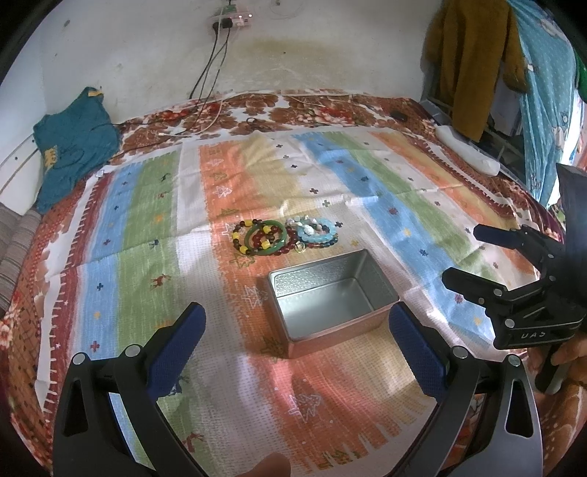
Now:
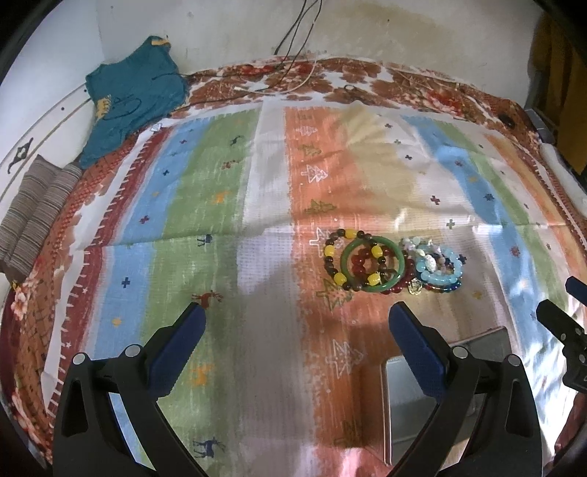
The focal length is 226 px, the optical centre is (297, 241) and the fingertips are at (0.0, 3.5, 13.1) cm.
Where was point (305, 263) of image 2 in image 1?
[220, 246]
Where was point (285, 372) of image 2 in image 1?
[216, 309]
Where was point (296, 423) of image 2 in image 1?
[229, 340]
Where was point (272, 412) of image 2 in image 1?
[212, 336]
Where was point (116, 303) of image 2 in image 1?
[94, 304]
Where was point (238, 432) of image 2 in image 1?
[194, 359]
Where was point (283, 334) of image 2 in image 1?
[211, 287]
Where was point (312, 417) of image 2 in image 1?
[239, 333]
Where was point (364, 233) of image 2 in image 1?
[257, 220]
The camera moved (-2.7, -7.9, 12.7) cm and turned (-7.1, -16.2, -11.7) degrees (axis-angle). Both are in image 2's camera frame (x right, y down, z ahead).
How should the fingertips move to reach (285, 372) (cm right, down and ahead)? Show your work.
Same point in image 1: (216, 309)
Lens distortion: too large to triangulate
Estimated depth ~ 18.0 cm
Right of the camera ~ -1.1 cm
Down from the camera ~ 11.9 cm
From the fingertips = (right, down, depth) - fingertips = (-1.1, 11.9, 18.0) - (0.0, 3.5, 13.1) = (-1.1, 8.4, 4.9) cm
Is that point where the fingertips would close? no
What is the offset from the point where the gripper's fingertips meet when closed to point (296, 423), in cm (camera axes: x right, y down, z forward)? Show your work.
Same point in image 1: (229, 340)
Lens distortion: too large to triangulate
Estimated depth ~ 14.9 cm
Right of the camera ~ -0.1 cm
Down from the camera ~ 15.7 cm
From the fingertips = (right, down, depth) - fingertips = (-0.1, 15.7, 14.9) - (0.0, 3.5, 13.1) = (-0.1, 12.2, 1.8) cm
Is that point where the fingertips would close? no
